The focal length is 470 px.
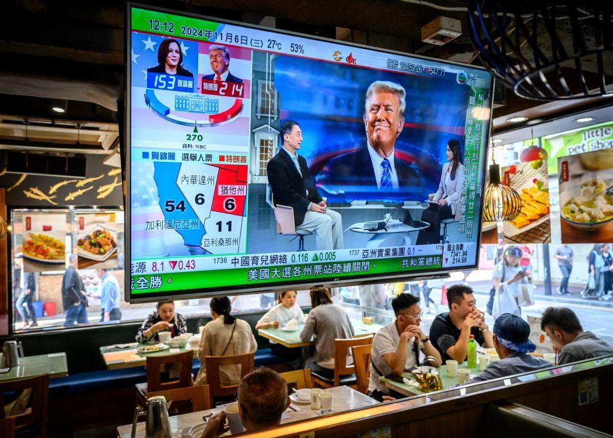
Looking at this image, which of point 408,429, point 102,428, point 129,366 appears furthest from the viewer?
point 102,428

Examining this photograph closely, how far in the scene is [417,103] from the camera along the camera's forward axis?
2328 millimetres

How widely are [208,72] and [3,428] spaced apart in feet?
7.54

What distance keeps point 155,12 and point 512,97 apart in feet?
12.0

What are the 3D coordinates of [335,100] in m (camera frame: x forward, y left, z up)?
(2.11, -0.13, 0.54)

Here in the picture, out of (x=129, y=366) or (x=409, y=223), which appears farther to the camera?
(x=129, y=366)

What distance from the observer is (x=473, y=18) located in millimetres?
1018

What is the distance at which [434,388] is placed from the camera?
3.34 m

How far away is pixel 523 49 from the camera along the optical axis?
10.3ft

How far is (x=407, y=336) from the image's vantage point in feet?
12.3

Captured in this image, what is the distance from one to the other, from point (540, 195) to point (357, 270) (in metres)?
3.72

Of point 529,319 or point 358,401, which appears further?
point 529,319

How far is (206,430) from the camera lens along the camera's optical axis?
219 centimetres

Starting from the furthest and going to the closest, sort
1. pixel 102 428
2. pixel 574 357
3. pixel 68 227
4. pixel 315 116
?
pixel 68 227 → pixel 102 428 → pixel 574 357 → pixel 315 116

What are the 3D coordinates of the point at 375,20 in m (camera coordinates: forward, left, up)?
(2.58, -0.38, 1.10)

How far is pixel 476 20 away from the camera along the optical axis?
3.73ft

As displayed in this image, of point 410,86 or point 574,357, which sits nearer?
point 410,86

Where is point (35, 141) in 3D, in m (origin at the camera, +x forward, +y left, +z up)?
(6.04, 3.50, 0.99)

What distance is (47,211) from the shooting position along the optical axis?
6.61m

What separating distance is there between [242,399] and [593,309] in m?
4.70

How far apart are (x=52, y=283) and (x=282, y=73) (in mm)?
6048

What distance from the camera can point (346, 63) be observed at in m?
2.11

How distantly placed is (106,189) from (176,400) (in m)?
4.71
